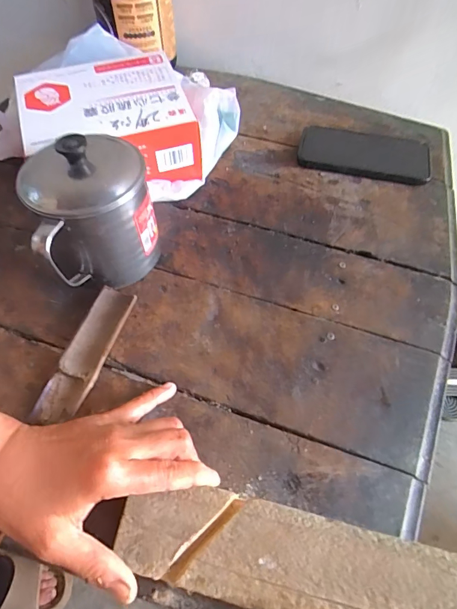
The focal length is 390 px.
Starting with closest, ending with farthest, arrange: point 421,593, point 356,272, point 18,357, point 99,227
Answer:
point 421,593 → point 99,227 → point 18,357 → point 356,272

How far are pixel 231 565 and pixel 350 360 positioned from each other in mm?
192

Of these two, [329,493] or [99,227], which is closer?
[329,493]

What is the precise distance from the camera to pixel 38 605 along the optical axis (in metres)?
0.748

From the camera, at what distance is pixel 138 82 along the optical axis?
44.6 centimetres

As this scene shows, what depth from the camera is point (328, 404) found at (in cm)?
32.8

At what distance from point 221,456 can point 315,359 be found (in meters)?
0.119

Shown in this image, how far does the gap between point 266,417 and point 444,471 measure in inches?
31.40

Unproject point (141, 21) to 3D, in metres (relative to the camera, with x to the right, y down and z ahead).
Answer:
(-0.116, -0.377, 0.514)

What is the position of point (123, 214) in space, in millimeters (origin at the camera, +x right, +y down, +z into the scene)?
(-90, -77, 332)

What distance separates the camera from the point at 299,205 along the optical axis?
1.504 feet

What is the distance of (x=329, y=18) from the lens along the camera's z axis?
0.523 metres

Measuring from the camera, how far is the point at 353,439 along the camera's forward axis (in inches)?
12.28

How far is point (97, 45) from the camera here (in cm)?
48.7

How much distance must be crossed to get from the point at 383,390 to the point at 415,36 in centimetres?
49.8

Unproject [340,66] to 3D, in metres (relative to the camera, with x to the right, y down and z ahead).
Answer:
(0.171, -0.364, 0.590)

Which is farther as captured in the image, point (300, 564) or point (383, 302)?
point (383, 302)

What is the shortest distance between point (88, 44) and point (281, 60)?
0.284 metres

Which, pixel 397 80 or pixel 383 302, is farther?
pixel 397 80

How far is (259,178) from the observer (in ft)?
1.604

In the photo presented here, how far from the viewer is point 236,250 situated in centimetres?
42.3

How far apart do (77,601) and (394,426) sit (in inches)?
31.71

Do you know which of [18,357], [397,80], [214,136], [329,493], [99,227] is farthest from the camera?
[397,80]
